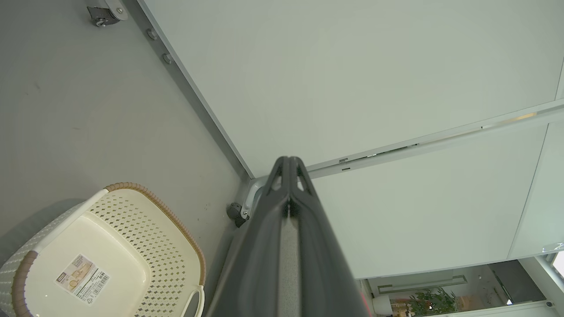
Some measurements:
Q1. Quick one: depth of the surface at (288,124), in inches?
A1. 32.0 inches

Q2. Please estimate how far the basket near (102,259) lies from the surface at (269,134). Use inches.
A2. 23.9 inches

Q3. Quick one: depth of the surface at (269,134), in inches?
A3. 33.4 inches

Q4. Camera-to-basket near (102,259) range, in inches?
A4. 16.5 inches

Q5. ok so the surface at (218,178) and the surface at (194,213), which one is further away from the camera in this shot
A5. the surface at (218,178)

Q6. Check which of the surface at (487,129) and the surface at (121,192) is farther from the camera.
A6. the surface at (487,129)

Q7. What's the distance from my viewpoint to the surface at (410,153), in inches?
A7. 33.0 inches

